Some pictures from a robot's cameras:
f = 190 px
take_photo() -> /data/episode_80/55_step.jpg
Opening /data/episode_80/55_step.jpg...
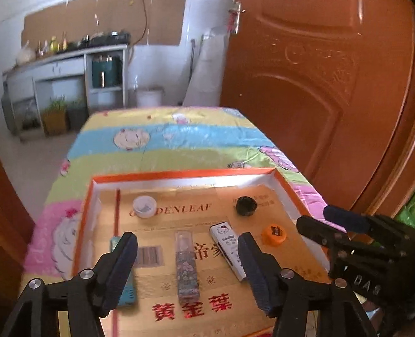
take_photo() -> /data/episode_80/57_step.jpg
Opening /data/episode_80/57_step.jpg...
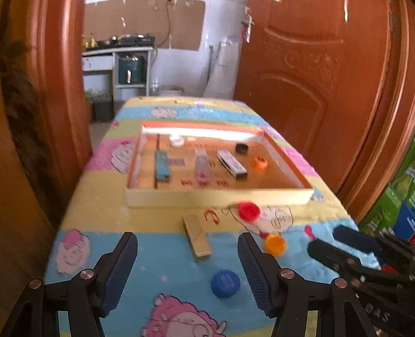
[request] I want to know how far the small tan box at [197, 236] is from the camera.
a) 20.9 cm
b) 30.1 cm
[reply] a
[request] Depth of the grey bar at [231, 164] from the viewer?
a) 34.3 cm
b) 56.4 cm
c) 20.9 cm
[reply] a
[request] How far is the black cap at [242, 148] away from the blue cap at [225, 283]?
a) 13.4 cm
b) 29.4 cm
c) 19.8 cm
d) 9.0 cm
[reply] b
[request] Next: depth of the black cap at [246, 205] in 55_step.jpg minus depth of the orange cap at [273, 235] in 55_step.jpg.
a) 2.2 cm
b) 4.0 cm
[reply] b
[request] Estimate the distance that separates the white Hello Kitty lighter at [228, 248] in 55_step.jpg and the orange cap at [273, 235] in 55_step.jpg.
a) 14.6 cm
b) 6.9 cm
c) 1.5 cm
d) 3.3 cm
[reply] b
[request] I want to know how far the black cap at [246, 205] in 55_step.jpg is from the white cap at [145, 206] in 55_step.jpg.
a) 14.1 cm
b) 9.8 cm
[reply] a
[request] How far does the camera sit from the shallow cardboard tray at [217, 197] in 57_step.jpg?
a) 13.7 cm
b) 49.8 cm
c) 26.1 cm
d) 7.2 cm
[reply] c
